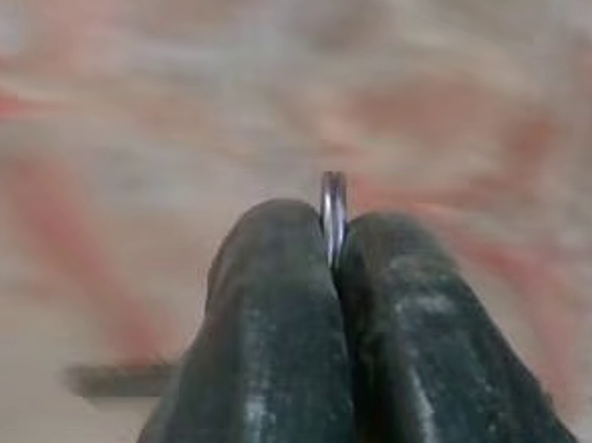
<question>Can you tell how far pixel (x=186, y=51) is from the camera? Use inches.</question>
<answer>14.4 inches</answer>
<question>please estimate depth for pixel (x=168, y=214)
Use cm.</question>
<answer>38.2 centimeters</answer>
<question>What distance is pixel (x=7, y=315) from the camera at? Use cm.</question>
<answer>34.0 centimeters</answer>
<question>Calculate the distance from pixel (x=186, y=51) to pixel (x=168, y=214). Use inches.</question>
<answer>3.0 inches</answer>
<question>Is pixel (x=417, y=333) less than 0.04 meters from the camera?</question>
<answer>no</answer>
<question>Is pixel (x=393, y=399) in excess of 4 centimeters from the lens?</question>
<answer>yes</answer>
